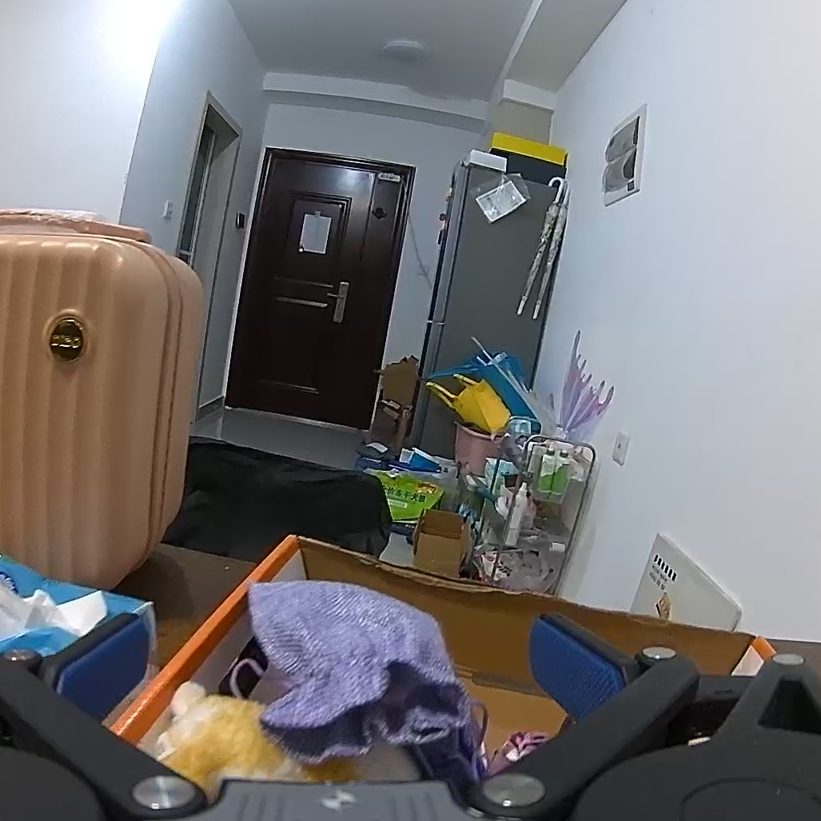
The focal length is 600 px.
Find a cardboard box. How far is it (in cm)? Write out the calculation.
Pixel: (444, 538)
Edges: (414, 535), (468, 549)
Size in the image = sqrt((468 - 414)^2 + (549 - 535)^2) = 56 px
Real size: about 19.7 cm
Depth = focal length * real size / size in the image = 600 * 19.7 / 56 = 211.1 cm
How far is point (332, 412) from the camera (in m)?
4.645
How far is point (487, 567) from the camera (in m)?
2.032
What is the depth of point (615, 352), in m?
1.797
